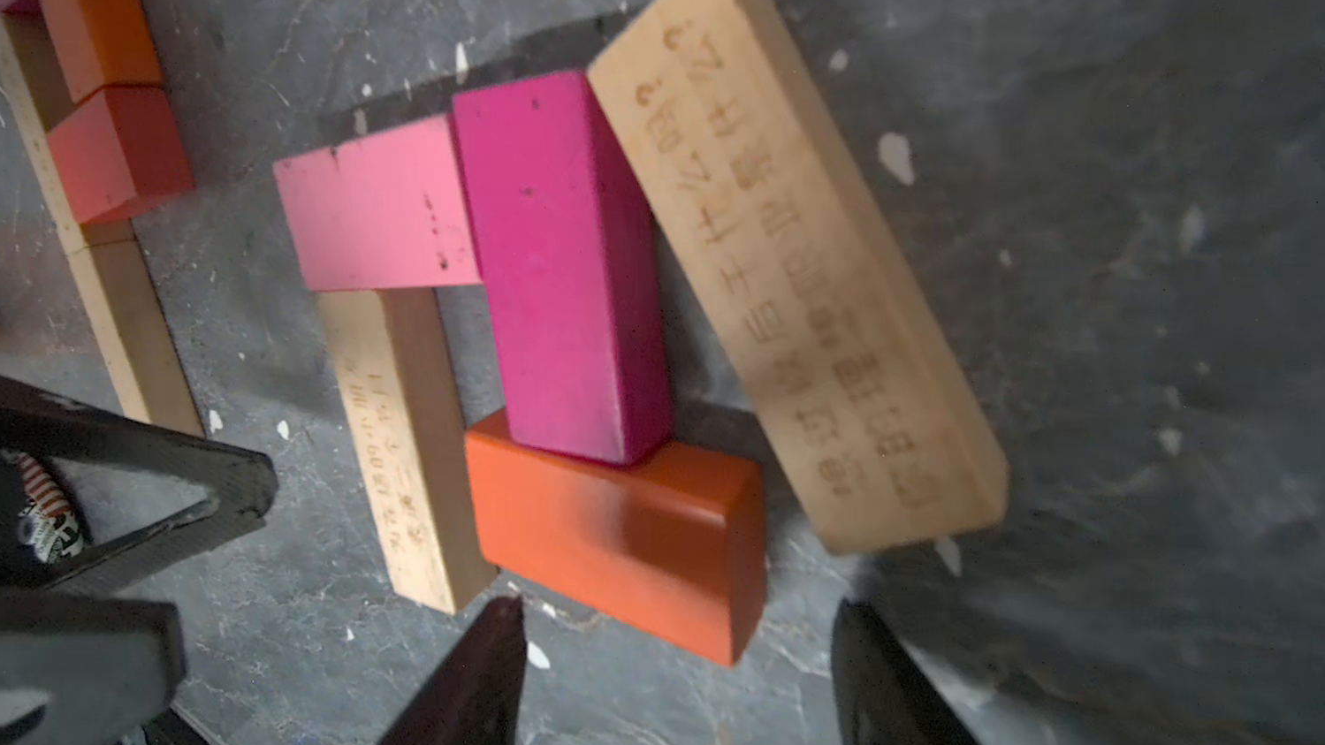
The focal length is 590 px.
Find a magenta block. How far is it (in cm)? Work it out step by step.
Pixel: (560, 212)
Opposite edges: (536, 78), (605, 462)
Span in pixels = sqrt((605 - 536)**2 + (462 - 78)**2) = 390 px
Physical span ~ 6.0 cm
Distance from the camera = focal length * physical span / span in pixels = 590 * 6.0 / 390 = 9.1 cm
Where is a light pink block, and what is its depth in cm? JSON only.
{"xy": [372, 197], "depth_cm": 11.8}
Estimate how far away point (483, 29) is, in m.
0.113
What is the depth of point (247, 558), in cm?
23.8
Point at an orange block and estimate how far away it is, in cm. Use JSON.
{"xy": [643, 540], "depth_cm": 10.2}
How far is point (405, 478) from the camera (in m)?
0.137
